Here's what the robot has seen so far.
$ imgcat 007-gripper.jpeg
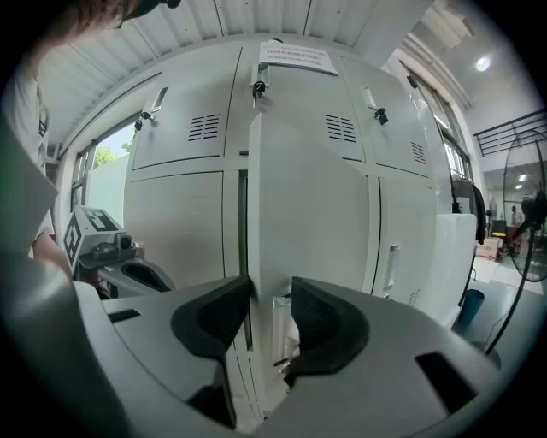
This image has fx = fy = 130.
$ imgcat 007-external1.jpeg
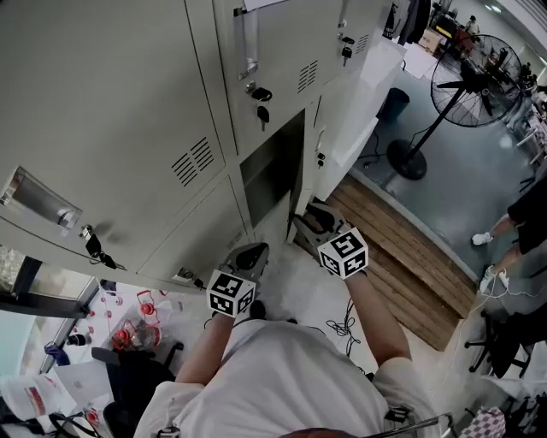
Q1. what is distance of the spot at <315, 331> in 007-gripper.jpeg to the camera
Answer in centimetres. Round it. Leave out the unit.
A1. 6

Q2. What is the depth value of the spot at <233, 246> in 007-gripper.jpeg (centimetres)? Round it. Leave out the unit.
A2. 23

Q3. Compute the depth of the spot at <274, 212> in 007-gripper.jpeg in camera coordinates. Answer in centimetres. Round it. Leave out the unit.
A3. 10

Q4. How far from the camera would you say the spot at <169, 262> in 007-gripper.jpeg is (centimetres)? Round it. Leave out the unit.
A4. 23

